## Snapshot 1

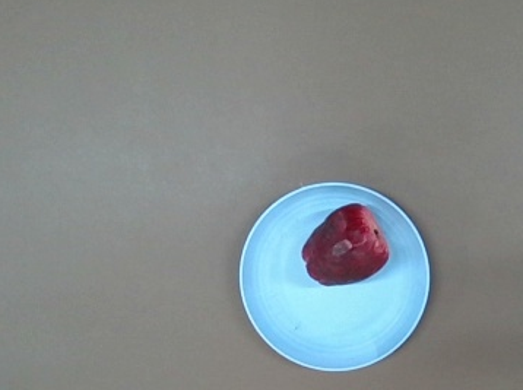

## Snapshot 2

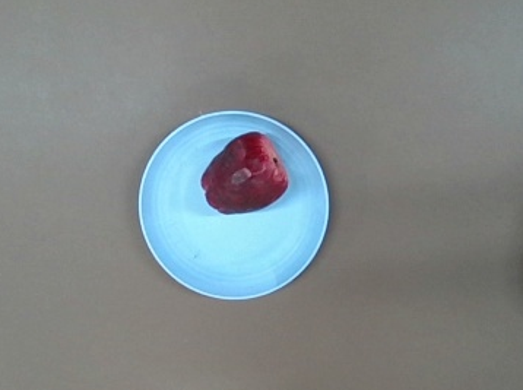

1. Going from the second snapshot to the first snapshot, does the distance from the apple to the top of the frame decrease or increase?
increase
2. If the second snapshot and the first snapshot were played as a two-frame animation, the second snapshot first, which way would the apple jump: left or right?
right
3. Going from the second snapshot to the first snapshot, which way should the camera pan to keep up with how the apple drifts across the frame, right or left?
right
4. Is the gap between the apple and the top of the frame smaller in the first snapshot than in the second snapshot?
no
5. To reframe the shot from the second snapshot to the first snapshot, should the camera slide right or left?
left
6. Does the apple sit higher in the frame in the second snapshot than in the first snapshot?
yes
